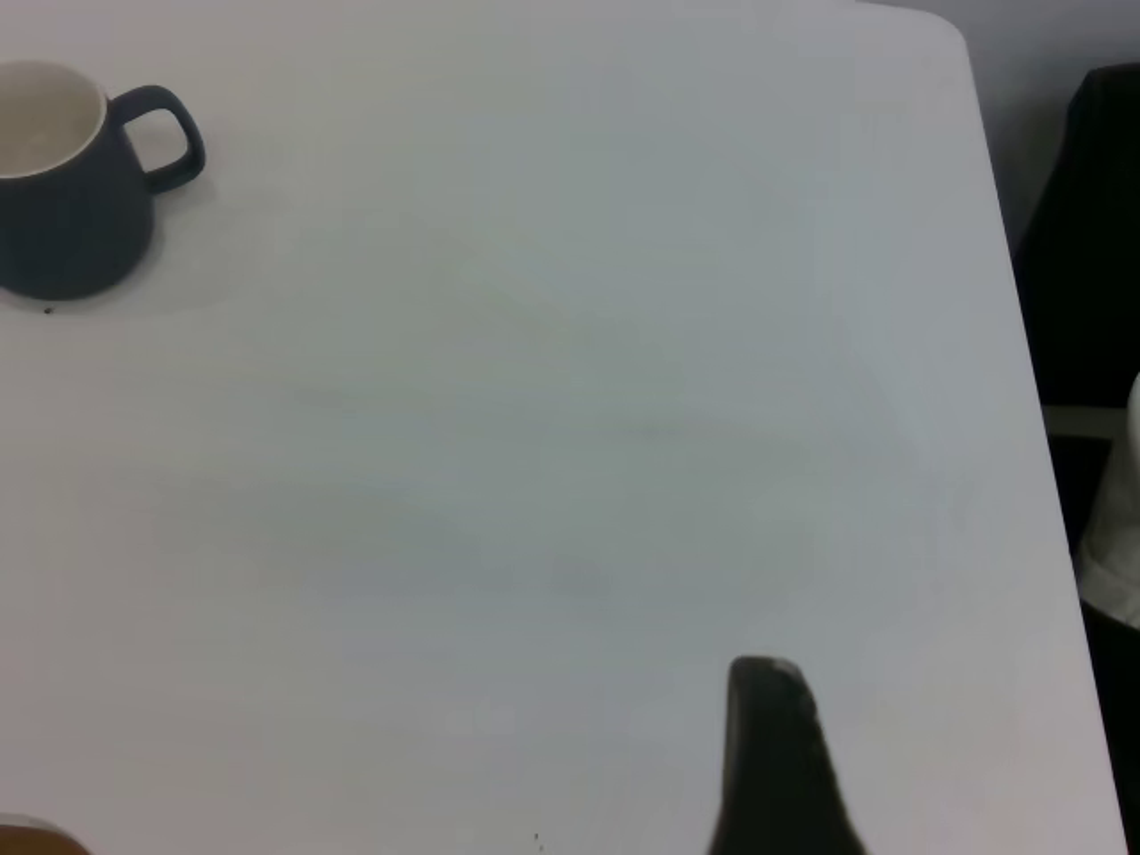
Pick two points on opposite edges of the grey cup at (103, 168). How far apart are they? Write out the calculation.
True size ~ 9.8 cm
Edges: (103, 93), (103, 291)
Size in the image = 291 - 93 = 198 px
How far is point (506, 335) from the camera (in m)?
0.555
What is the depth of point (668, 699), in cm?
46.7
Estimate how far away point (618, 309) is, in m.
0.570
